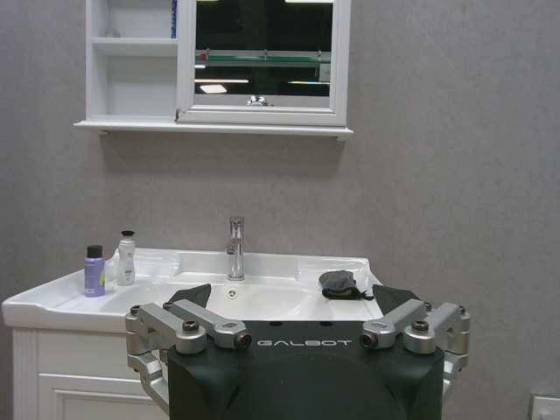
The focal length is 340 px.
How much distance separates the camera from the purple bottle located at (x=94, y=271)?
Approx. 81.5 cm

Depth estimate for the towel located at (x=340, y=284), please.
Approx. 88.2 cm

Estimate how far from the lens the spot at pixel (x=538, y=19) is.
Approx. 101.2 cm

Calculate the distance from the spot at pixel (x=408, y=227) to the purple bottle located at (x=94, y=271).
Approx. 89.2 cm

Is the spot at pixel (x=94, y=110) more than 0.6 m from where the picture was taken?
Yes

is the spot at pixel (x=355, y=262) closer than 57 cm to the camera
No

